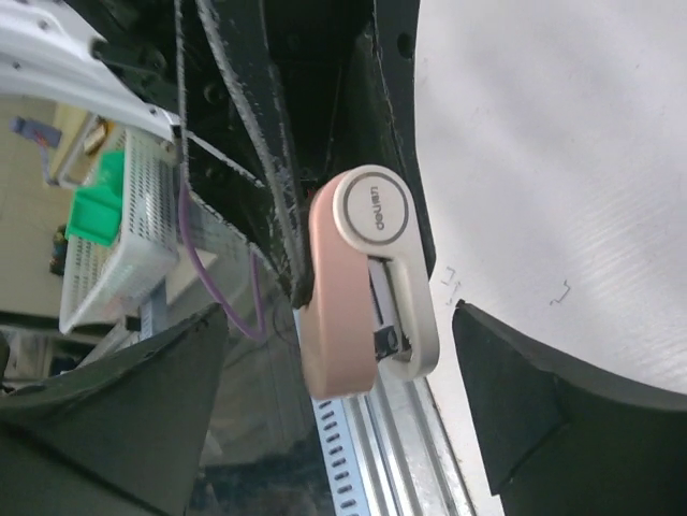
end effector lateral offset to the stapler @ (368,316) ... right: 8 mm
